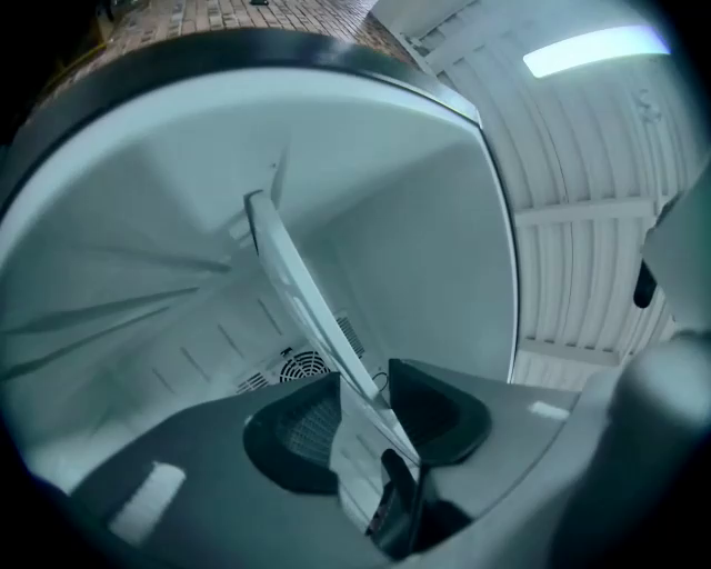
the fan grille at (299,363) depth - 20 cm
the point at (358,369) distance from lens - 7 cm
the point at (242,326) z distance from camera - 17 cm
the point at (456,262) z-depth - 12 cm
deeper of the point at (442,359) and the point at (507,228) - The point at (442,359)
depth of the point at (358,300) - 25 cm
